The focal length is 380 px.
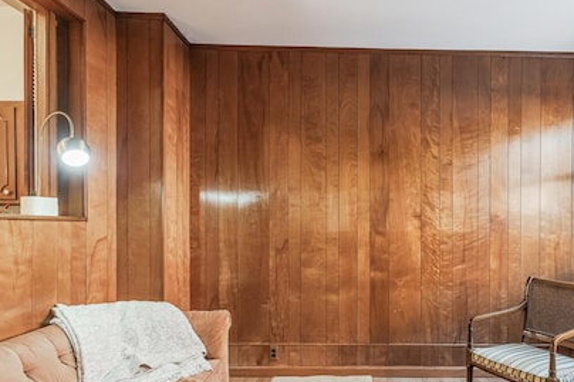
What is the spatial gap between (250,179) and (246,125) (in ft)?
1.44

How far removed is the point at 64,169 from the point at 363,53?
2.27 m

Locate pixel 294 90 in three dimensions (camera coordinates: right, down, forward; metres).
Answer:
(0.10, -0.80, 3.20)

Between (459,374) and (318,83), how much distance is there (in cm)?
263

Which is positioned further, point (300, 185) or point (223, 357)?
point (300, 185)

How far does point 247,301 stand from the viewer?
3106 millimetres

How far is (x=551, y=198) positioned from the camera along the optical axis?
9.21 ft

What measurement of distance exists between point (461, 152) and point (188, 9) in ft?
7.36

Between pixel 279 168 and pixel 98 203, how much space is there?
1267mm

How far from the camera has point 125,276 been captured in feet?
9.21

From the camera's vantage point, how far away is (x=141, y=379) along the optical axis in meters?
2.01

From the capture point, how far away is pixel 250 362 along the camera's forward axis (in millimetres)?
3052

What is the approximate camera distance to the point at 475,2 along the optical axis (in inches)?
93.2

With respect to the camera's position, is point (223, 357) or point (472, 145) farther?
point (472, 145)

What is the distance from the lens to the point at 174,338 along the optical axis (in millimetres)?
2271

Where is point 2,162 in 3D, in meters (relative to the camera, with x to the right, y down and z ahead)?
(-1.60, -0.14, 2.53)

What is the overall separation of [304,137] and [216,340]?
168 centimetres

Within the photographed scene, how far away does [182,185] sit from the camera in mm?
3139

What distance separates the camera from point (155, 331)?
2.27 metres

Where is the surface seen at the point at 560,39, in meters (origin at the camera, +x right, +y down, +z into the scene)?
(2.08, -1.15, 2.69)
